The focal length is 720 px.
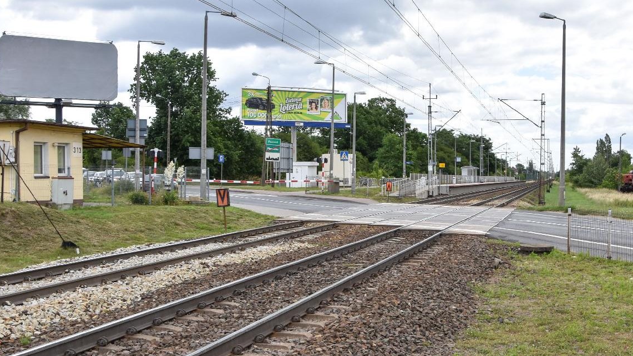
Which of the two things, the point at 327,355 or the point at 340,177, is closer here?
the point at 327,355

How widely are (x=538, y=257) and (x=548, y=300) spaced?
232 inches

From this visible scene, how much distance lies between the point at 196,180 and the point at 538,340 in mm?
66912

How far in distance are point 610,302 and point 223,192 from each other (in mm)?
15284

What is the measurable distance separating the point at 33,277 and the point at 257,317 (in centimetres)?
583

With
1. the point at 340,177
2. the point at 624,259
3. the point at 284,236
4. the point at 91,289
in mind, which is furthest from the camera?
the point at 340,177

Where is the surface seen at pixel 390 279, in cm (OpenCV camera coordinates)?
(137, 188, 1320)

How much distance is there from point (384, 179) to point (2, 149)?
138 feet

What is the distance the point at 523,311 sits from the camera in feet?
35.6

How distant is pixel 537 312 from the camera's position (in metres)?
10.7

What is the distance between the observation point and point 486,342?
8.93 m

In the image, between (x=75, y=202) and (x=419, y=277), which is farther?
(x=75, y=202)

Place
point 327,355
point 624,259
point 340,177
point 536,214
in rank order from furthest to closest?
point 340,177 → point 536,214 → point 624,259 → point 327,355

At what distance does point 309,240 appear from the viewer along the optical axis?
68.9 feet

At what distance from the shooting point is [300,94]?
80.5 m

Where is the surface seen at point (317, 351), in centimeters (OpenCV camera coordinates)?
(1, 190, 783)

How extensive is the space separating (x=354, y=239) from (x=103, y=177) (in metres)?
36.4

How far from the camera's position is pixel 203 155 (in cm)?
3383

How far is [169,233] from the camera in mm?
23214

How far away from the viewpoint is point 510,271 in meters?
15.2

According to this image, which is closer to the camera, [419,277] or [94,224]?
[419,277]

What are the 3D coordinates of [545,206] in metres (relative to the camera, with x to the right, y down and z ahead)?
(12.82, 1.57, 39.35)

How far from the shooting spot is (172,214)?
26.8 m
